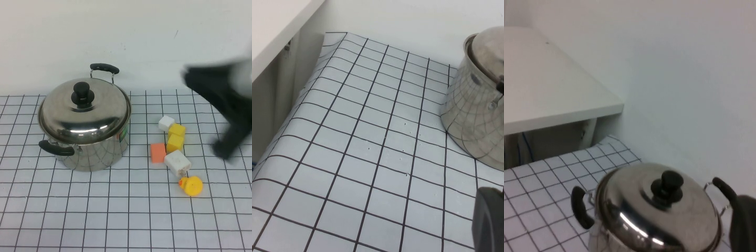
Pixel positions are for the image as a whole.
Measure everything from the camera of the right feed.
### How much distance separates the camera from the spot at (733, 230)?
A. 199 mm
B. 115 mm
B. 115 mm

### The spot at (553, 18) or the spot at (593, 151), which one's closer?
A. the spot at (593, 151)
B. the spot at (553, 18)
A. the spot at (593, 151)

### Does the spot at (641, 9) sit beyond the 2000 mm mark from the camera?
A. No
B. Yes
A. No

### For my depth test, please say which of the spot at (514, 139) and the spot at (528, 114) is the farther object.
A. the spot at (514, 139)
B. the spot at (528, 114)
A. the spot at (514, 139)

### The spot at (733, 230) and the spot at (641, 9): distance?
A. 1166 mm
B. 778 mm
B. 778 mm

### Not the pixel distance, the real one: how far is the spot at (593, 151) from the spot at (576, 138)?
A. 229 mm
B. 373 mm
A. 229 mm

